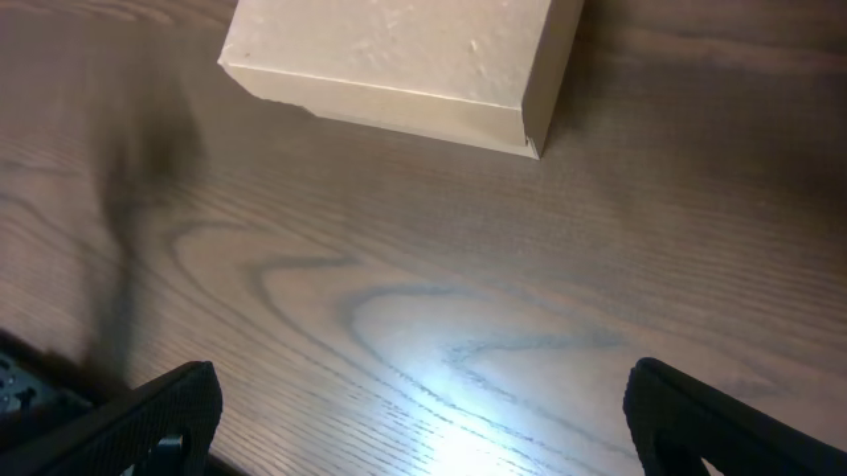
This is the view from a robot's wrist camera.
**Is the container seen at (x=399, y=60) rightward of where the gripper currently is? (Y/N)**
N

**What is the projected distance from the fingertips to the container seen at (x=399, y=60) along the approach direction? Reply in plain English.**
Moving straight along its axis, the tool tip reaches the level of the container seen at (x=399, y=60) after 171 millimeters.

